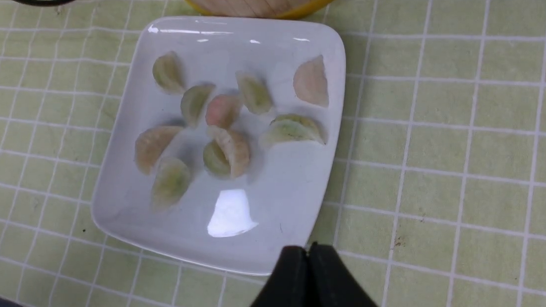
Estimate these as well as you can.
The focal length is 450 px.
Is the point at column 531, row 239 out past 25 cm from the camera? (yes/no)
yes
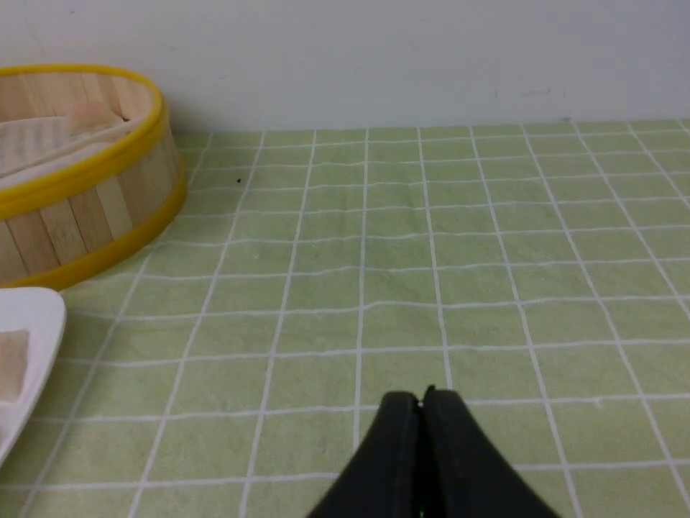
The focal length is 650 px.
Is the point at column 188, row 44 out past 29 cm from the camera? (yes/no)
yes
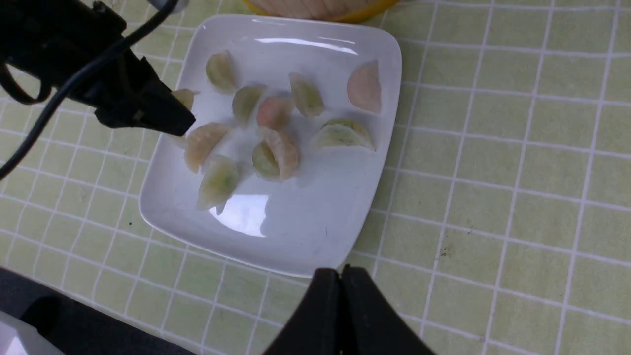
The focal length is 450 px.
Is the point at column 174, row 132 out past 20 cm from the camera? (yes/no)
yes
